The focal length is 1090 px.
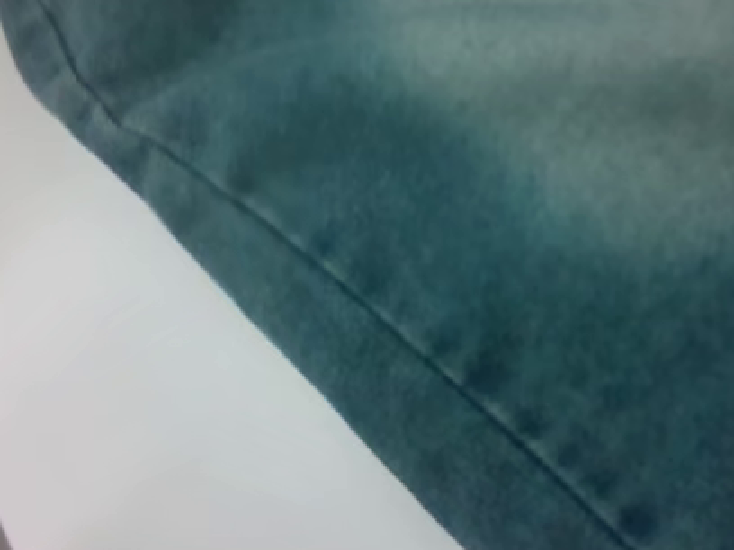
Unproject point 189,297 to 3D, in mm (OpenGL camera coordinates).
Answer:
(-53, -7, -331)

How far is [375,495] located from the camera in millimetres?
275

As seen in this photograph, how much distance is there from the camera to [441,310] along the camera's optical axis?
0.915ft

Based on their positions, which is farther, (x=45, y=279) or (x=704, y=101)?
(x=45, y=279)

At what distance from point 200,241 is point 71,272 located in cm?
5.8

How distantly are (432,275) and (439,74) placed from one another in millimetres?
56

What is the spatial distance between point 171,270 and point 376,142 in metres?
0.080

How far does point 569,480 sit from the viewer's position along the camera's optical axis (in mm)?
246

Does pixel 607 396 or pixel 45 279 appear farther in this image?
pixel 45 279

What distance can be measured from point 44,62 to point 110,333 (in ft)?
0.325

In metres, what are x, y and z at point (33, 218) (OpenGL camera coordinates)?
(-0.112, 0.019, -0.380)

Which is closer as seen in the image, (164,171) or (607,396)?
(607,396)

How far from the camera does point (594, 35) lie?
0.275 meters

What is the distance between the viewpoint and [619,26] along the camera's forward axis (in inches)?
10.69

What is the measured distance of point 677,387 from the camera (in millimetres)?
241

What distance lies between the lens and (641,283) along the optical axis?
0.254 m

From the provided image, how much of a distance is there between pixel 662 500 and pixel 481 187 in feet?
0.310

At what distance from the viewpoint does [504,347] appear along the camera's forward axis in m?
0.267

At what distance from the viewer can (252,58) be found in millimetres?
332

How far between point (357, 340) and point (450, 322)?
27 millimetres

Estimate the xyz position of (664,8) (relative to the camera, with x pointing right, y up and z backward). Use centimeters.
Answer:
(7.4, 6.6, -26.6)
